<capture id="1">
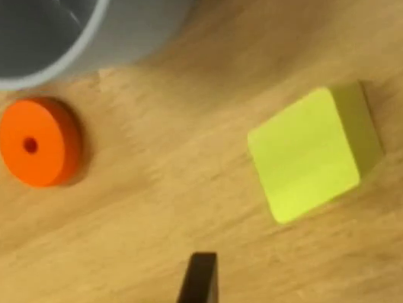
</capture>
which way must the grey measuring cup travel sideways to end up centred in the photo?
Right
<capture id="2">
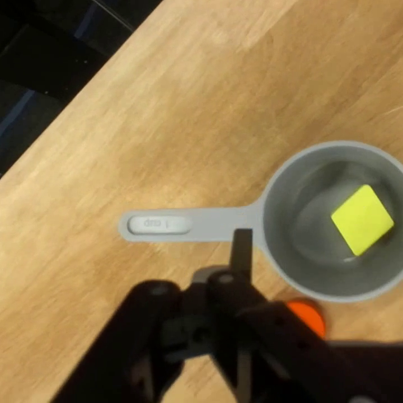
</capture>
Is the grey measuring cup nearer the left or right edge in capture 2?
Right
